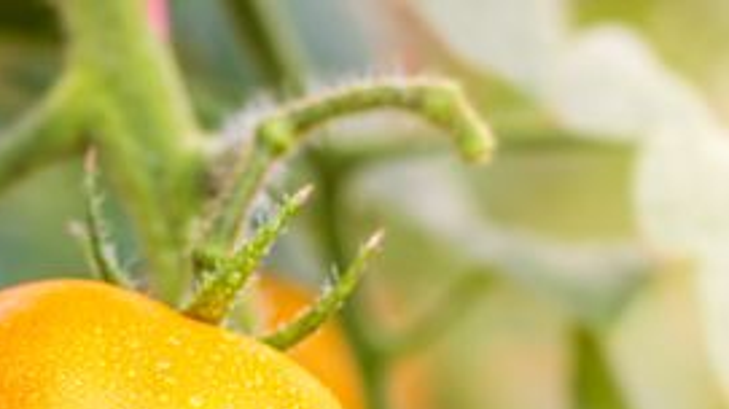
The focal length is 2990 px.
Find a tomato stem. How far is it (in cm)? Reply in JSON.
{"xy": [329, 111], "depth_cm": 37.1}
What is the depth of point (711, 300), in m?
0.443
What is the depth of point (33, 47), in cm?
53.3
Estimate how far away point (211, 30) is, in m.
0.542
